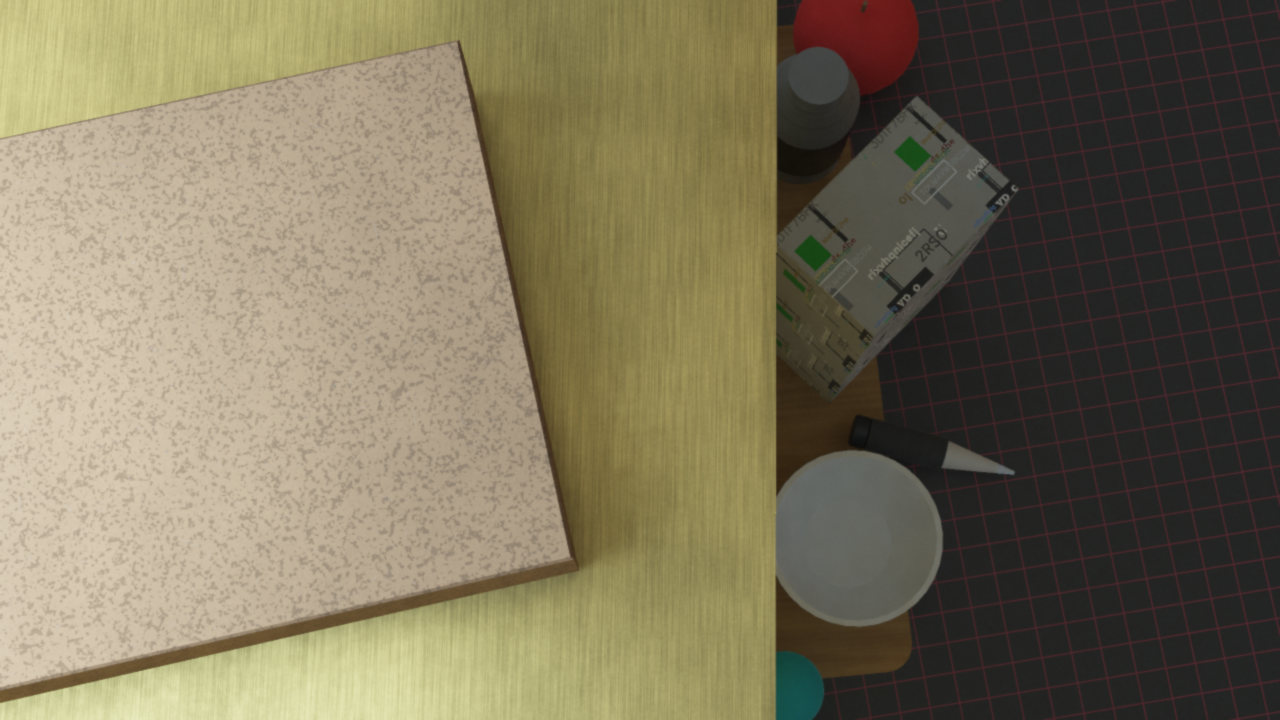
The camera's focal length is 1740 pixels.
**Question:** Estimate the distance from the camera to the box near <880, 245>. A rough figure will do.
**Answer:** 77 cm

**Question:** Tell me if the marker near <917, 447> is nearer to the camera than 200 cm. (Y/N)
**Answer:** Y

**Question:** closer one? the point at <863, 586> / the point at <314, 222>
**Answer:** the point at <314, 222>

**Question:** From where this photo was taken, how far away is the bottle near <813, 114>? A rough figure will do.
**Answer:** 88 cm

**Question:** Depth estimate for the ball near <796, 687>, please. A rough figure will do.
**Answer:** 87 cm

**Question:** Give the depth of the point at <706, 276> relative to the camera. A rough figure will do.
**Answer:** 51 cm

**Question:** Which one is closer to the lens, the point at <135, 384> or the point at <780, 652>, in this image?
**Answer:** the point at <135, 384>

